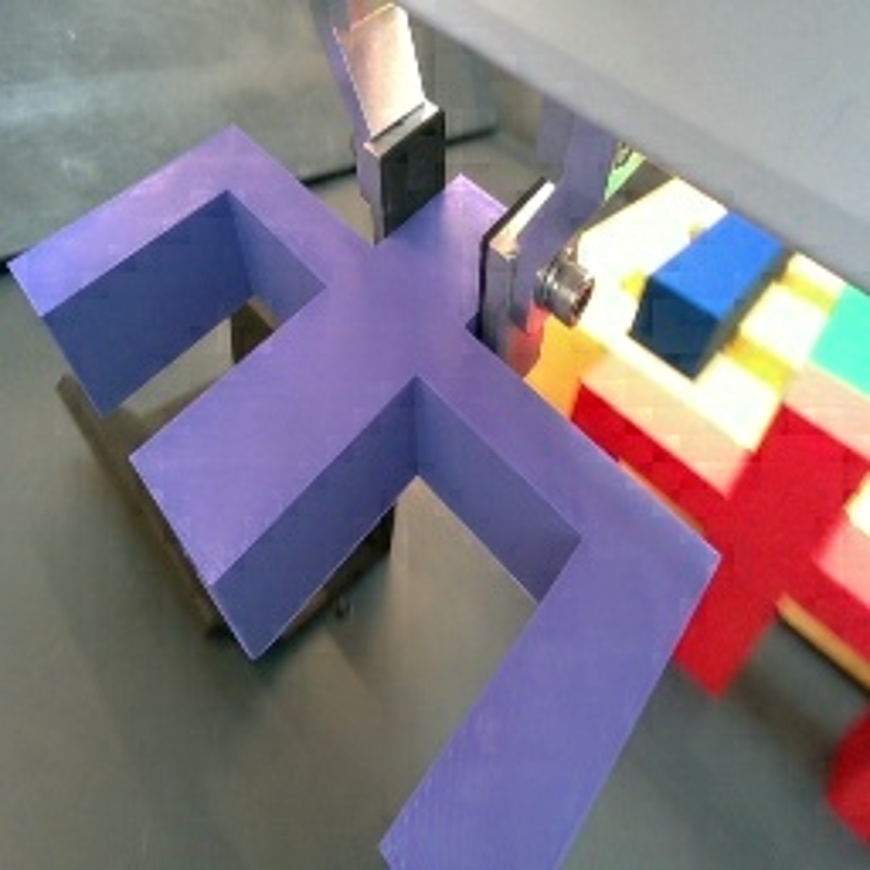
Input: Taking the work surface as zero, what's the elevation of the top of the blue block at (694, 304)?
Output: About 8.1 cm
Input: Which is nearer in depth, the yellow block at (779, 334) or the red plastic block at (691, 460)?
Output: The red plastic block
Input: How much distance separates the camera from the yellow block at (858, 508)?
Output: About 21.7 cm
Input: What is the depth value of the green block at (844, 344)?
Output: About 24.4 cm
